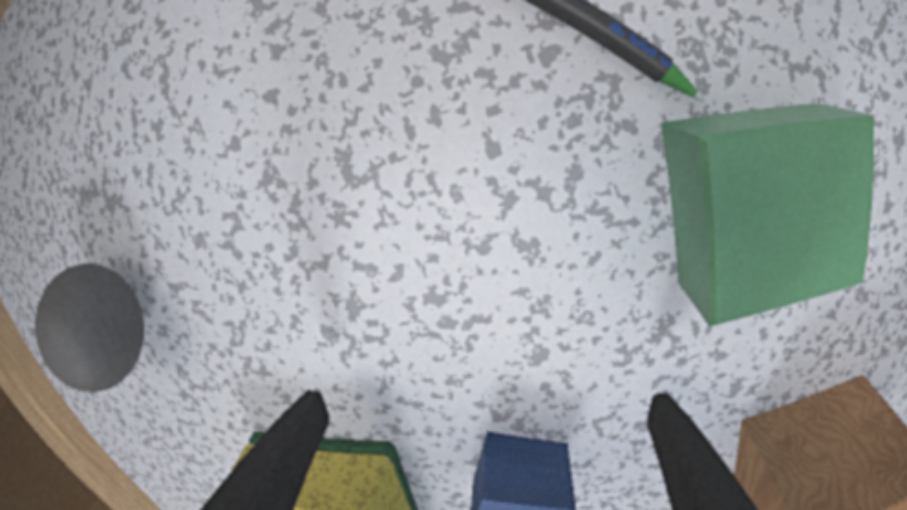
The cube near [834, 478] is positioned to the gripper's right.
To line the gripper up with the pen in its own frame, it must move nine centimetres up.
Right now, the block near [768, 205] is eight centimetres from the gripper tips.
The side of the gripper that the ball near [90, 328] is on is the left.
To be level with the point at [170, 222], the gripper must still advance two centimetres.
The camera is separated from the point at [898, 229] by ten centimetres.
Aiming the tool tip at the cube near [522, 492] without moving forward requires one centimetre right and three centimetres down.
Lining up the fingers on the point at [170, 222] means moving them ten centimetres left and five centimetres up.
